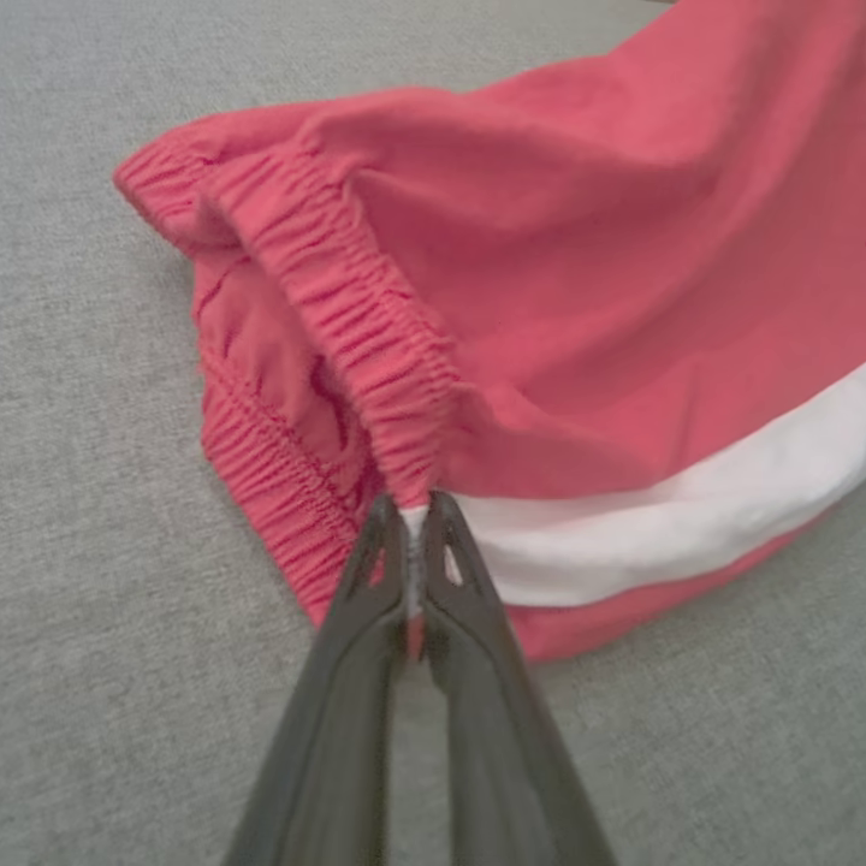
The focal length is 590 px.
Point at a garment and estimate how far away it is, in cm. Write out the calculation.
Position in the image: (608, 292)
Opposite edges: (553, 66), (726, 581)
Size in the image = √((726 - 553)² + (581 - 66)²) = 543 px
Physical size ≈ 13.8 cm
Distance from the camera = focal length × physical size / size in the image = 590 × 13.8 / 543 = 15.0 cm
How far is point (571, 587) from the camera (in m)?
0.121
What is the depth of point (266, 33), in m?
0.243
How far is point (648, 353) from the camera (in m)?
0.148
